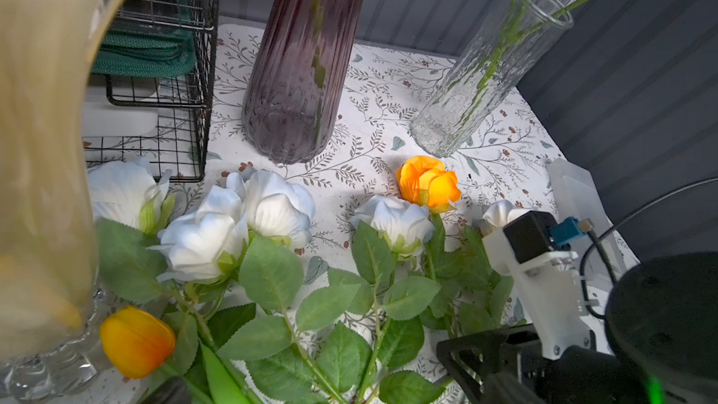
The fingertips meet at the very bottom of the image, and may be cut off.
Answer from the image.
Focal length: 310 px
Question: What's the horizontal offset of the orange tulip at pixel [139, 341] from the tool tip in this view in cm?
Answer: 12.4 centimeters left.

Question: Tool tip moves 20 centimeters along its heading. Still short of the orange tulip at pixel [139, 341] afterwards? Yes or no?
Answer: No

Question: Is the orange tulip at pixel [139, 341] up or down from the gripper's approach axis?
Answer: Move the gripper down.

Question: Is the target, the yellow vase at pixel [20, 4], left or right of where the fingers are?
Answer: I'd say left.

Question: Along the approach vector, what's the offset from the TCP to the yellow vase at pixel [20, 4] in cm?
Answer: About 1.2 centimeters along the axis.

